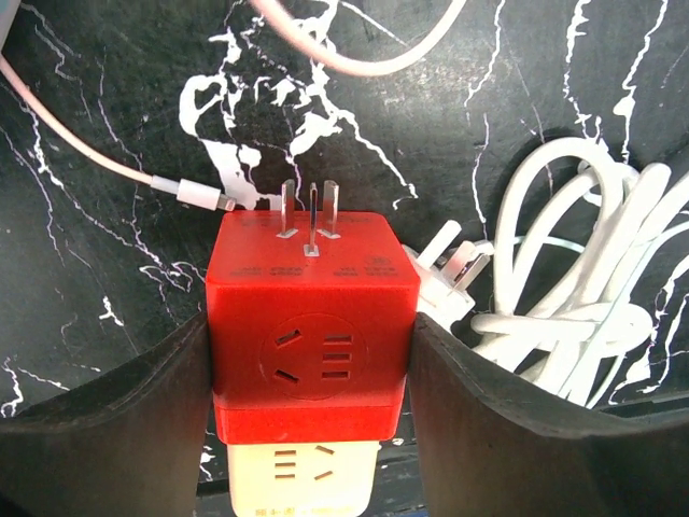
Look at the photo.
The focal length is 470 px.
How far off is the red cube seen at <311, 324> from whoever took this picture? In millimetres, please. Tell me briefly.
The camera sees the red cube seen at <311, 324> at a depth of 128 mm.

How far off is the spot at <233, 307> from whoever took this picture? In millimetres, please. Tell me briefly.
The camera sees the spot at <233, 307> at a depth of 123 mm.

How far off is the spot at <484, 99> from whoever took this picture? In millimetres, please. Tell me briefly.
The camera sees the spot at <484, 99> at a depth of 164 mm.

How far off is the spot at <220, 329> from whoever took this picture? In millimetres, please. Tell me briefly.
The camera sees the spot at <220, 329> at a depth of 125 mm.

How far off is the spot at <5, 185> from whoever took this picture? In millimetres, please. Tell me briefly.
The camera sees the spot at <5, 185> at a depth of 156 mm.

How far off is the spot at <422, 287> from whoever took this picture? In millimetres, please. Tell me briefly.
The camera sees the spot at <422, 287> at a depth of 183 mm.

